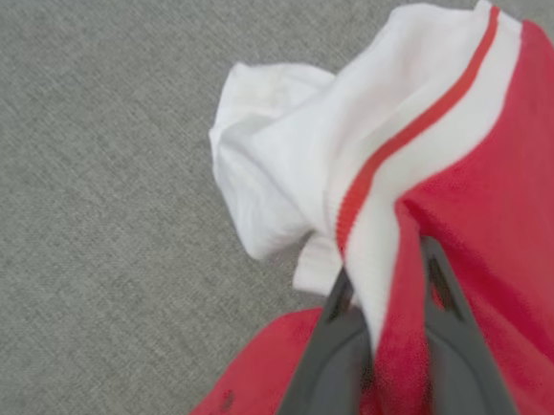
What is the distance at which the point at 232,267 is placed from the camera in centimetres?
17.3

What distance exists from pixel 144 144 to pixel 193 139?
0.018m

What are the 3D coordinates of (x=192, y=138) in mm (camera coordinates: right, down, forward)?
(-30, -26, 185)

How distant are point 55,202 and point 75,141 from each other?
2.3 cm

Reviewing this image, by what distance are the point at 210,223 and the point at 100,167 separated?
1.73 inches

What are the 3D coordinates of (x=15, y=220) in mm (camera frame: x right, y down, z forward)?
(-89, 5, 185)

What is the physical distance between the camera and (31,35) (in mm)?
200

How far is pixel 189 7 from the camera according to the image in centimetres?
19.7

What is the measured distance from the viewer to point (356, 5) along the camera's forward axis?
193mm

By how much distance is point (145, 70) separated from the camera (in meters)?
0.192

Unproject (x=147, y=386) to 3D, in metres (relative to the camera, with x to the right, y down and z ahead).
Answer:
(-0.043, 0.061, 0.169)

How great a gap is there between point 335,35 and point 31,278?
14.3 cm

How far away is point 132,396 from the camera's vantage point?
169mm

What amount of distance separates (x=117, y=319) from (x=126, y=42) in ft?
0.340

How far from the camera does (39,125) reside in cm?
19.1

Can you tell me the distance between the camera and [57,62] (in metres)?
0.196

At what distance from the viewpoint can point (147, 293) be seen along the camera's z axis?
0.175m
